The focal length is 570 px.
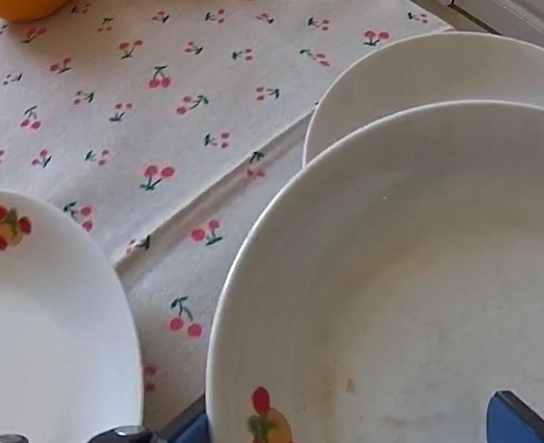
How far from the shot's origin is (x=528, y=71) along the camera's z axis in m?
0.267

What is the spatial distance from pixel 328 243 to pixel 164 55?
0.207 metres

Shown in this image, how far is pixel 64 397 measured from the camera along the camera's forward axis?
21.7 centimetres

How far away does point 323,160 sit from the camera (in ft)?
0.495

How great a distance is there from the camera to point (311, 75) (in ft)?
0.987

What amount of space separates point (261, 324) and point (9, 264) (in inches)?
6.00

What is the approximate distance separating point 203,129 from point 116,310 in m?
0.115

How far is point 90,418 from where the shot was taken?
21.1 cm

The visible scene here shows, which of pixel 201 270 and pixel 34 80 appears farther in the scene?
pixel 34 80

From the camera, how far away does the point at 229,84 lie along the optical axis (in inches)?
11.87

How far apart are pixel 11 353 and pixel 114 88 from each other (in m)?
0.151

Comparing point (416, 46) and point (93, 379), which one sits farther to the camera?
point (416, 46)

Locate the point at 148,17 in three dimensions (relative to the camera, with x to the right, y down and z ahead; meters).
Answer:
(-0.080, -0.127, 0.335)

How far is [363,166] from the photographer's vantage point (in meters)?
0.156

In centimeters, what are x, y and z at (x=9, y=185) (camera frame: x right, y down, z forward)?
(-13.7, -2.1, 27.3)

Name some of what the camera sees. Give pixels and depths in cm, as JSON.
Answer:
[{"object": "deep white plate", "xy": [484, 304], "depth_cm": 16.2}]

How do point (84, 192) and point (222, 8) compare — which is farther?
point (222, 8)

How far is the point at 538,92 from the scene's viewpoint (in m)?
0.268
